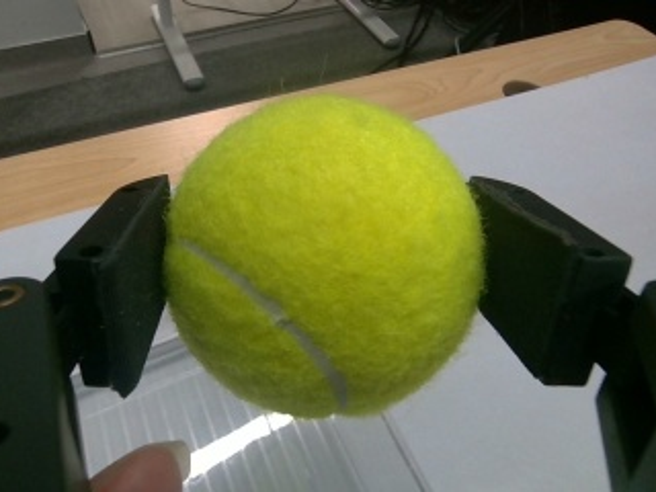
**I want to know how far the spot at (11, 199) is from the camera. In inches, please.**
12.8 inches.

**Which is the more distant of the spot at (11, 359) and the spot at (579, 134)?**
The spot at (579, 134).

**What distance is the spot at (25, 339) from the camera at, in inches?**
2.4 inches.

